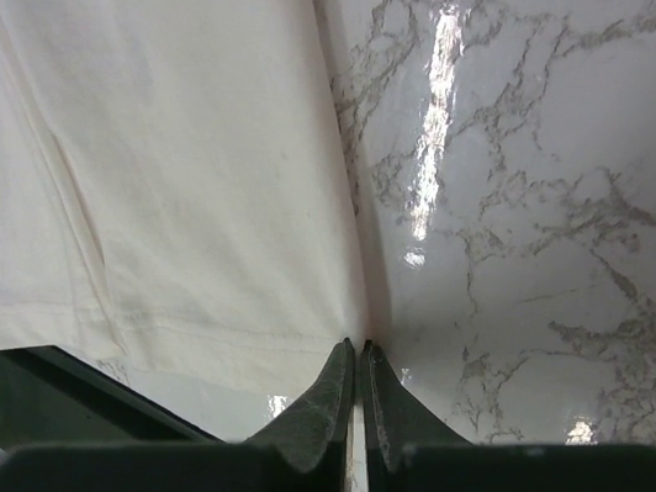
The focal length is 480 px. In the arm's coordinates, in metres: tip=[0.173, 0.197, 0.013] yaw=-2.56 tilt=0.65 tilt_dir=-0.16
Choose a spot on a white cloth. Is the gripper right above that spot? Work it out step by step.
White cloth: pixel (163, 204)
Spot straight below the gripper: (367, 347)
Error right in the picture ≈ -0.083 m
Error up in the picture ≈ 0.036 m
Picture right, in the arm's axes = (cos(yaw), sin(yaw)) = (cos(-2.56), sin(-2.56)) = (-0.836, -0.549)
Picture up, in the arm's axes = (-sin(yaw), cos(yaw)) = (0.549, -0.836)
Move = error right · picture right + error up · picture up = -0.083 · (-0.836, -0.549) + 0.036 · (0.549, -0.836) = (0.089, 0.015) m
Goal = tip + move = (0.173, 0.197) + (0.089, 0.015) = (0.262, 0.212) m
Distance to move = √(0.089² + 0.015²) = 0.090 m
Lined up (within 0.02 m)? 0.090 ≥ 0.02, so no
